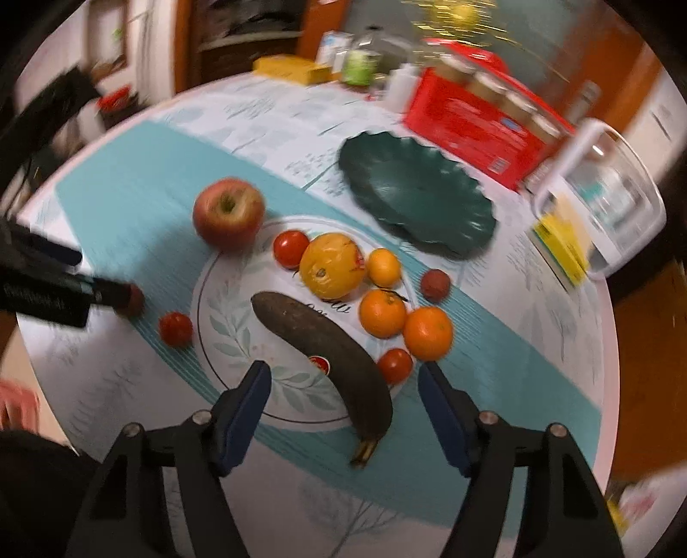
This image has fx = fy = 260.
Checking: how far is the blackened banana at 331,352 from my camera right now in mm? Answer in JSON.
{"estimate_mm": 184}
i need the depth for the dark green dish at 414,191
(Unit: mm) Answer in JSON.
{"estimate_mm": 336}
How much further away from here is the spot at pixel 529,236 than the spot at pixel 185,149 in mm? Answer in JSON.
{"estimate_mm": 94}
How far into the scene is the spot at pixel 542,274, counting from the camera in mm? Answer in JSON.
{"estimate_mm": 347}
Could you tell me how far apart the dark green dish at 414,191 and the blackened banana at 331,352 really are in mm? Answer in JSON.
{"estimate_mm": 262}
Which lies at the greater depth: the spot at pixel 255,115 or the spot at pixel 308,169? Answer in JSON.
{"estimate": "spot at pixel 255,115"}
